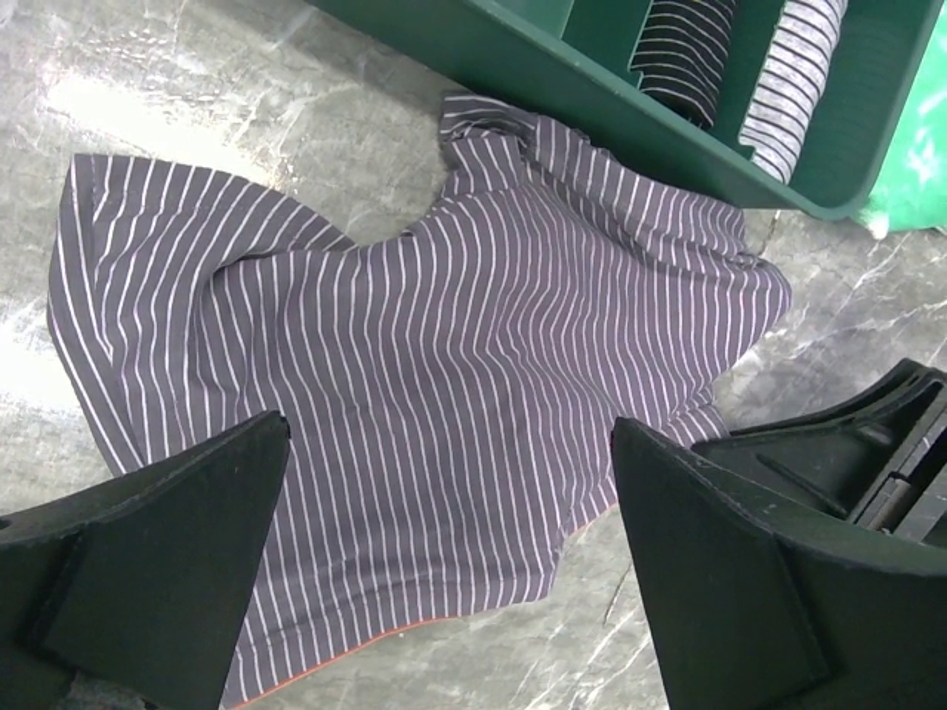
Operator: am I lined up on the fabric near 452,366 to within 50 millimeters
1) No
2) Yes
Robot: 1
